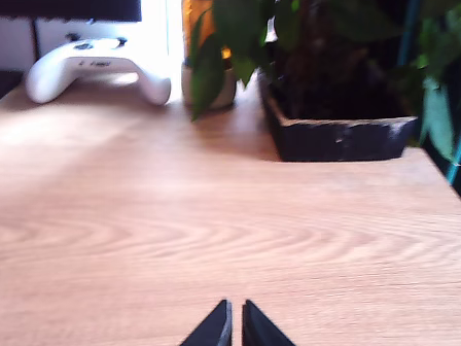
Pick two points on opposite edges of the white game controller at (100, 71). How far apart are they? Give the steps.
True size ≈ 14.8 cm
Edge pixels: (30, 70), (168, 72)
Size in pixels = √((168 - 30)² + (72 - 70)²) = 138 px
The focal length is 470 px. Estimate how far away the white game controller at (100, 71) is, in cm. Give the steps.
Distance = focal length × true size / size in pixels = 470 × 14.8 / 138 = 50.4 cm
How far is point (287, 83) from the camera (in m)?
0.473
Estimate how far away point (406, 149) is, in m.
0.456
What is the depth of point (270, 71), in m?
0.429
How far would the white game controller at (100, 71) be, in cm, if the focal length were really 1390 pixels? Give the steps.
Distance = focal length × true size / size in pixels = 1390 × 14.8 / 138 = 149.1 cm
